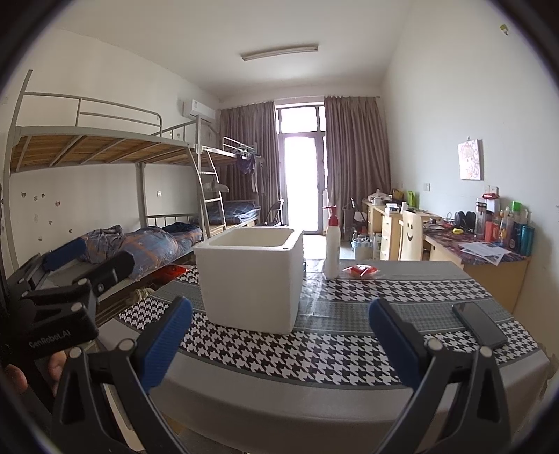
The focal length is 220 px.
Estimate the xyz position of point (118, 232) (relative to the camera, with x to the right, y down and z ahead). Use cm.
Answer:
(-167.9, -5.6, 175.7)

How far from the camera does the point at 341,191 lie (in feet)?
12.326

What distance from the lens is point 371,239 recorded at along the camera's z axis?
8.903 feet

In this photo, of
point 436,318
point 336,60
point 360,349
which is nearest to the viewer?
point 360,349

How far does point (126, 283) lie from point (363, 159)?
3.915 metres

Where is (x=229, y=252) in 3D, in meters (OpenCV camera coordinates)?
(-0.080, 0.023, 0.333)

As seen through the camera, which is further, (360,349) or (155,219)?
(155,219)

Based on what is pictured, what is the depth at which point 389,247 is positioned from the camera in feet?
6.118

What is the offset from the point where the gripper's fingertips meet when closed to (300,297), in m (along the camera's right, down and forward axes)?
(0.047, 0.103, 0.358)

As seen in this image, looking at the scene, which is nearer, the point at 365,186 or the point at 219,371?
the point at 219,371

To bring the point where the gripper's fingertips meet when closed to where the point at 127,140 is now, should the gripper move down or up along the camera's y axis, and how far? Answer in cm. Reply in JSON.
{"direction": "up", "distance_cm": 80.5}

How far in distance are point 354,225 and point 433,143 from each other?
193.1 centimetres

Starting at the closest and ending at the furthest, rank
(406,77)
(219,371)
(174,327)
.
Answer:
(174,327) → (219,371) → (406,77)

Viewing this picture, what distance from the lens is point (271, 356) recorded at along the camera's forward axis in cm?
30.2

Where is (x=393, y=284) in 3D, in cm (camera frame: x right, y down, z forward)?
(30.5, 12.4, 51.2)

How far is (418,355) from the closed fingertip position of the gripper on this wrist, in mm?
87

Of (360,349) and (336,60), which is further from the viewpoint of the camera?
(336,60)

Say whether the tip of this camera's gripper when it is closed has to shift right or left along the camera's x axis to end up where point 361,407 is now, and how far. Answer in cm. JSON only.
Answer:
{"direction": "right", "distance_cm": 10.0}

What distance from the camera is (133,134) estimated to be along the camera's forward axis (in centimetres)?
119.7

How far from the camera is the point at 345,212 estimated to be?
345.6 cm

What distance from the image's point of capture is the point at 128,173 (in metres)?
2.098

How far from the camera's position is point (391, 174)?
333.8 centimetres

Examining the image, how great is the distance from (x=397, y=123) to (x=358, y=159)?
3.546 ft

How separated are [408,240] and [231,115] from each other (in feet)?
13.637

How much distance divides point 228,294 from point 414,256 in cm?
122.0

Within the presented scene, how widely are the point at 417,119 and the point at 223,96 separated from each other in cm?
383.3

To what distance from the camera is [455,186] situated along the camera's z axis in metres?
1.346
